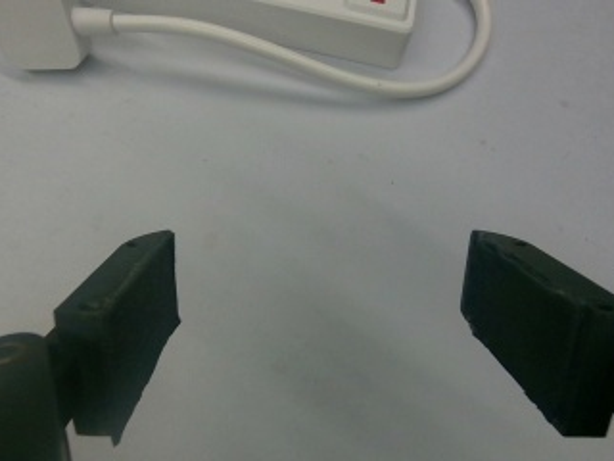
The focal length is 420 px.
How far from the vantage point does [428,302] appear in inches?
6.84

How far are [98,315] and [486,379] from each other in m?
0.153

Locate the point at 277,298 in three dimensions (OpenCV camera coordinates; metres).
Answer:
(-0.012, 0.027, 0.168)

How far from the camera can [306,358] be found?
162mm

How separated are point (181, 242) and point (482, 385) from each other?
133mm

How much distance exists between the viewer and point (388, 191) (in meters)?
0.187

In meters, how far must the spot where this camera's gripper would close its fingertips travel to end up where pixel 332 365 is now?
0.068

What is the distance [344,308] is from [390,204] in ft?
0.165

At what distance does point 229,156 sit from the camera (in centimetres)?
18.5

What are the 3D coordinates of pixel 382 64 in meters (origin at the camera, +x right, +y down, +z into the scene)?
(0.037, -0.081, 0.205)

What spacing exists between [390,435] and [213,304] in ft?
0.272

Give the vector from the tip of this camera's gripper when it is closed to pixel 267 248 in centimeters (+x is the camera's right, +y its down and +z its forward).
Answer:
(-1.8, 0.1, 6.1)

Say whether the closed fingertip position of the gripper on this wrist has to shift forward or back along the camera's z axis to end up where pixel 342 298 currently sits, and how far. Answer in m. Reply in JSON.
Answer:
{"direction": "forward", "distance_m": 0.058}

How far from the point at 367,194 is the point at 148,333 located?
0.411 ft

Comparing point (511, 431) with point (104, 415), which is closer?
point (104, 415)

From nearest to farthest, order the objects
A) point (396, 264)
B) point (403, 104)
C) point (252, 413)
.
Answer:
1. point (252, 413)
2. point (396, 264)
3. point (403, 104)

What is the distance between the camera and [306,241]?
0.578 feet

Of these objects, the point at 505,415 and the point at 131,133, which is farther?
the point at 131,133

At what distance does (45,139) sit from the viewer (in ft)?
0.588

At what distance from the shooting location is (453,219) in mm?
186

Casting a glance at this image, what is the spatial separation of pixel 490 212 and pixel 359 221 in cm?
5.9

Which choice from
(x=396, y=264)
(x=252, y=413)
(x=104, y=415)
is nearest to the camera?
(x=104, y=415)

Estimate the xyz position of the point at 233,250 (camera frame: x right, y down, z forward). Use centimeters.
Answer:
(-3.1, 0.8, 17.2)

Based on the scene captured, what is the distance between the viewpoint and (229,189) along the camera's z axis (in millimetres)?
180

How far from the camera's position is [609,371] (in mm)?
69

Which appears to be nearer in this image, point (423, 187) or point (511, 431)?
point (511, 431)

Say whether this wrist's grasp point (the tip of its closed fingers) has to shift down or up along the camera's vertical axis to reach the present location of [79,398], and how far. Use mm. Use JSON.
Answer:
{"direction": "down", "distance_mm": 21}
